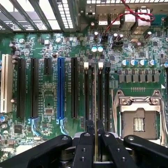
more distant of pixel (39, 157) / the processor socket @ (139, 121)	The processor socket @ (139, 121).
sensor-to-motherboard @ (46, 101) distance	21 cm.
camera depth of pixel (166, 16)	20 cm.
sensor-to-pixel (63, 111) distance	20 cm.
